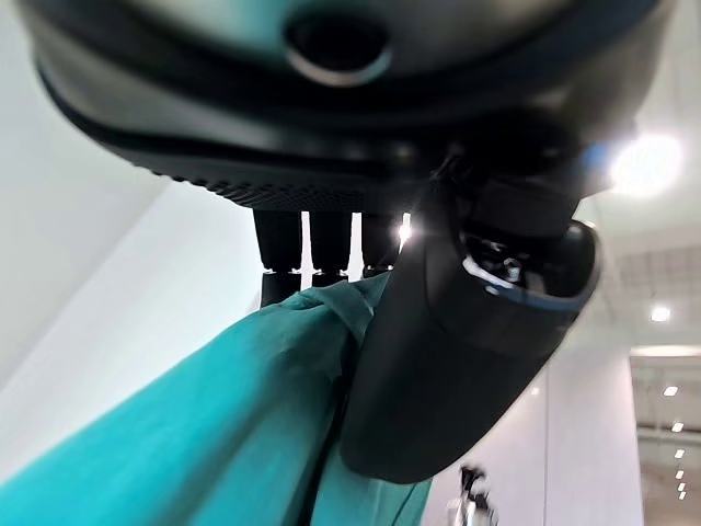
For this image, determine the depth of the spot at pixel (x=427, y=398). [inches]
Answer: about 2.6 in
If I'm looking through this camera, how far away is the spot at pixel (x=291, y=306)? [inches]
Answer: about 4.0 in
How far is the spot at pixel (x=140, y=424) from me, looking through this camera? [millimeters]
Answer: about 79 mm
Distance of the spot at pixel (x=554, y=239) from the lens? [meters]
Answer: about 0.060 m
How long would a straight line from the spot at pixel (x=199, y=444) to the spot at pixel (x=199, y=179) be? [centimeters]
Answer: about 5.9 cm
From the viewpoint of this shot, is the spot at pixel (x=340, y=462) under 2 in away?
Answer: no
